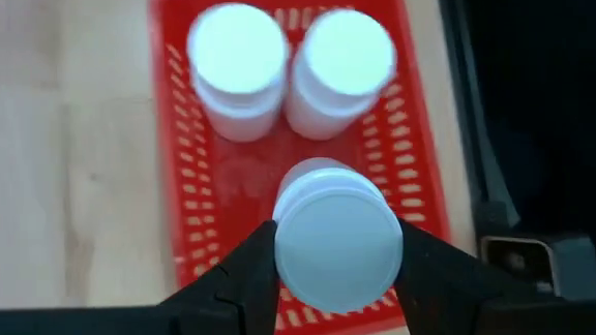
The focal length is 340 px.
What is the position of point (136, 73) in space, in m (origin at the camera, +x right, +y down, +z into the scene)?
(-0.090, -0.052, 0.186)

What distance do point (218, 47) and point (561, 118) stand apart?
22.3 cm

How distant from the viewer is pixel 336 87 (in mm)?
122

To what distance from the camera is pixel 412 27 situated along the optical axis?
0.21 metres

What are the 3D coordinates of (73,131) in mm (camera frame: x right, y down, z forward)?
(-120, -19, 178)

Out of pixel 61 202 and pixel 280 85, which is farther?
pixel 61 202

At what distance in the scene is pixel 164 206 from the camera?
0.587ft

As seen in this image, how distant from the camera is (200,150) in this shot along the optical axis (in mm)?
176

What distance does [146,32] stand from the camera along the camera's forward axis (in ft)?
0.62

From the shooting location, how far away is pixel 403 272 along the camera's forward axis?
0.291 ft

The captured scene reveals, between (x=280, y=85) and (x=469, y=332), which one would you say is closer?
(x=469, y=332)

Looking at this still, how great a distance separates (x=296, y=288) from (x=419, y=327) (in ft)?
0.10

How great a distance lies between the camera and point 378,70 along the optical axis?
12.5cm

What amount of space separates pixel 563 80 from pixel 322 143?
6.75 inches

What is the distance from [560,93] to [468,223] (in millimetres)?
111

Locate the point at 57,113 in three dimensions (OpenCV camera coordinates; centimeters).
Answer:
(-12.8, -2.9, 17.8)

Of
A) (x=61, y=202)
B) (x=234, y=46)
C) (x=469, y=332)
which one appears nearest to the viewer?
(x=469, y=332)

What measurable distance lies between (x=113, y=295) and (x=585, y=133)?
0.30 meters

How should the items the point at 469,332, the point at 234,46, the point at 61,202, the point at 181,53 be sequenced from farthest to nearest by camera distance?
the point at 61,202, the point at 181,53, the point at 234,46, the point at 469,332

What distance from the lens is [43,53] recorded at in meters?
0.18

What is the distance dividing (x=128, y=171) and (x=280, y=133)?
8.4 cm

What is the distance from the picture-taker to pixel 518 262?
0.563 ft

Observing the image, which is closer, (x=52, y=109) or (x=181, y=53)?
(x=181, y=53)
